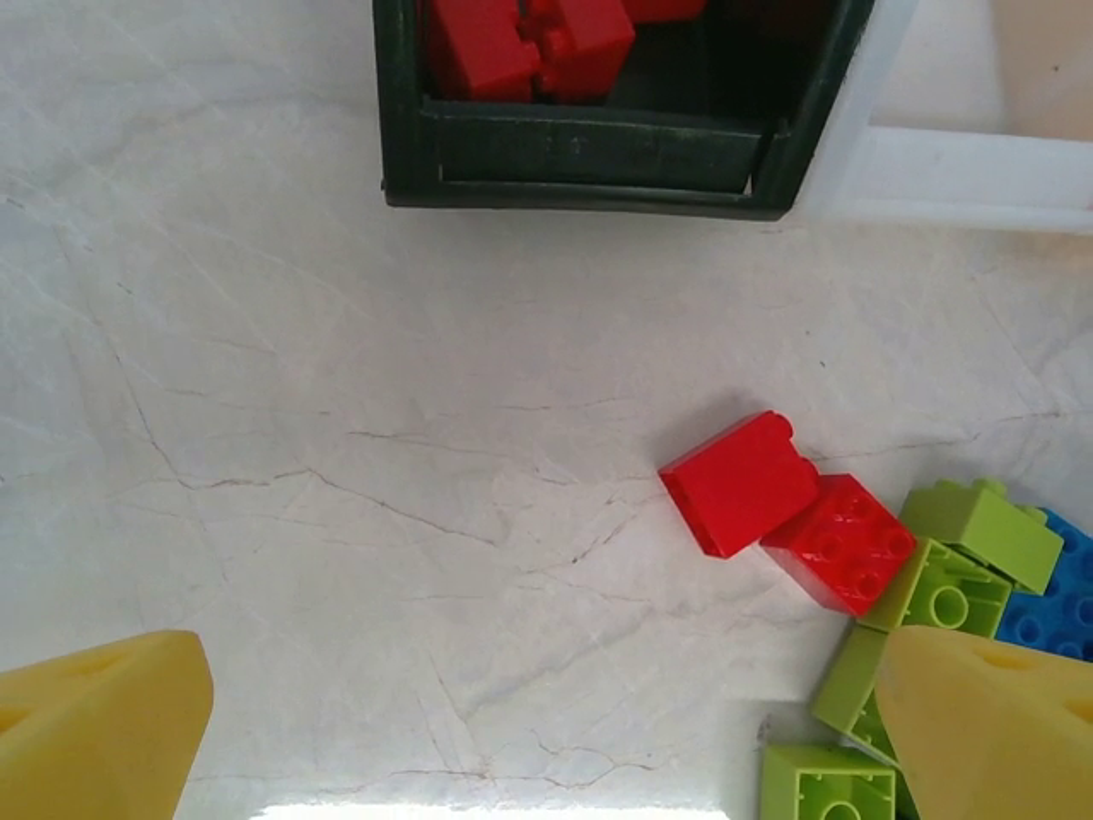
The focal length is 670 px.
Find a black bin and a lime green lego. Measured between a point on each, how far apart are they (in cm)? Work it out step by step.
Black bin: pixel (707, 128), depth: about 18.4 cm
Lime green lego: pixel (810, 781), depth: about 19.2 cm
Gap in the image plane: about 18.7 cm
Depth gap = 19.2 - 18.4 = 0.8 cm
Total distance = sqrt(gap in the image plane^2 + depth gap^2) = sqrt(18.7^2 + 0.8^2) = 18.7 cm
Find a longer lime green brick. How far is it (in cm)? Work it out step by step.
Position in the image: (943, 590)
Opposite edges: (894, 580), (995, 631)
Span in the image = sqrt((995 - 894)^2 + (631 - 580)^2) = 113 px
Real span: about 3.5 cm
Distance from the camera = focal length * real span / span in the image = 670 * 3.5 / 113 = 20.8 cm
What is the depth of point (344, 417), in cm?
20.2
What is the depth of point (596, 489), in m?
0.212
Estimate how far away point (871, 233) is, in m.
0.240
